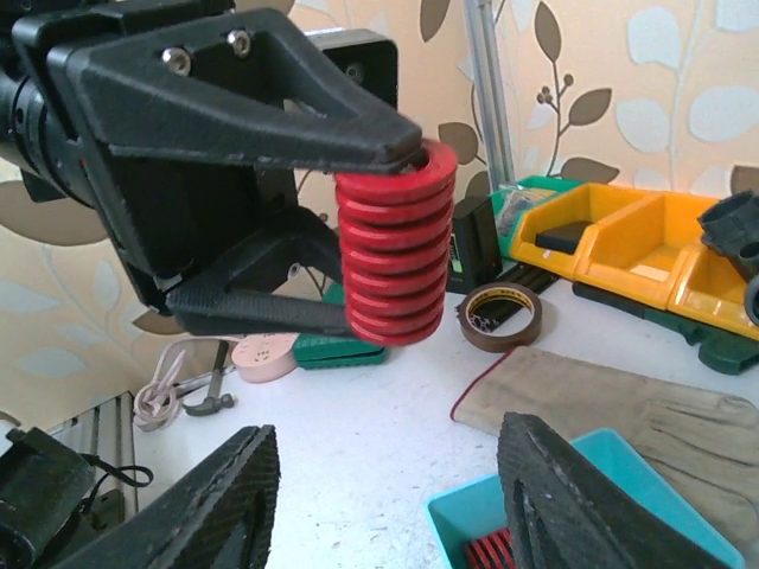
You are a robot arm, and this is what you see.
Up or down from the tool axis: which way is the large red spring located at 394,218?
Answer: up
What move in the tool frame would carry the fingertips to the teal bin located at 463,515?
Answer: right: 5.7 cm; down: 21.6 cm; forward: 14.2 cm
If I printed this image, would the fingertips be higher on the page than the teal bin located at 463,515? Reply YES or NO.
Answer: YES
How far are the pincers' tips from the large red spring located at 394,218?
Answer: 4.9 cm
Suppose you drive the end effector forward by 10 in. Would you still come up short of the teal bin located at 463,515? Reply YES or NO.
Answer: NO
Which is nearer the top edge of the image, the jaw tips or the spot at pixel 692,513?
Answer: the jaw tips
